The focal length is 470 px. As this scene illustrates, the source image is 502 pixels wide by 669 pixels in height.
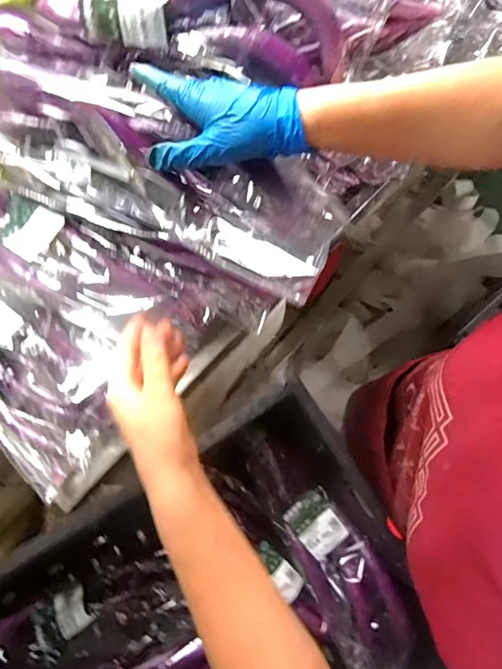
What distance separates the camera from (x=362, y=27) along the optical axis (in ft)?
1.34

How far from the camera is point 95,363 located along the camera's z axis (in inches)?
19.23

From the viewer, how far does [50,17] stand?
0.44 meters

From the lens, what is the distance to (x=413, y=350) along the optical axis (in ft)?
4.50

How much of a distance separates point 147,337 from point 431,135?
277 millimetres

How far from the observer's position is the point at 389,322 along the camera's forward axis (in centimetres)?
136.8

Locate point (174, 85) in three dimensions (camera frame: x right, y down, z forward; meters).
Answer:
(-0.064, -0.205, 0.385)

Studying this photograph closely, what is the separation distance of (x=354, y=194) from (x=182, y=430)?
428 millimetres

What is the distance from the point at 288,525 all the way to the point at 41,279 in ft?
1.47

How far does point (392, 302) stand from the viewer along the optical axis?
1.35 meters

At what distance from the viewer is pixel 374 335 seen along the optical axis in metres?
1.37

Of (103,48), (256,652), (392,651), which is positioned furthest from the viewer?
(392,651)

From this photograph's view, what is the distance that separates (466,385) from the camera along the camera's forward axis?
1.016 feet

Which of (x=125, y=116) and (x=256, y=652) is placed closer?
(x=256, y=652)

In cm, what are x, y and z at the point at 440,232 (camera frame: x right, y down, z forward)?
(58.7, -31.6, 147.4)

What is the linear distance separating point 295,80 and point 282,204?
0.368 ft

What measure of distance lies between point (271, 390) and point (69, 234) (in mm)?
729

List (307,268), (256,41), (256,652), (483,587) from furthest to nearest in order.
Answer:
(256,41) → (307,268) → (256,652) → (483,587)

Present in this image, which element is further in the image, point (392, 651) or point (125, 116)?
point (392, 651)

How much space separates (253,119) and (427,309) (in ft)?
3.66

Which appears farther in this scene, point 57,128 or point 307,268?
point 57,128

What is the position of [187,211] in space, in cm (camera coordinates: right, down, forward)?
(-5.8, -11.1, 42.0)

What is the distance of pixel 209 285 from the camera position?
50.4 cm
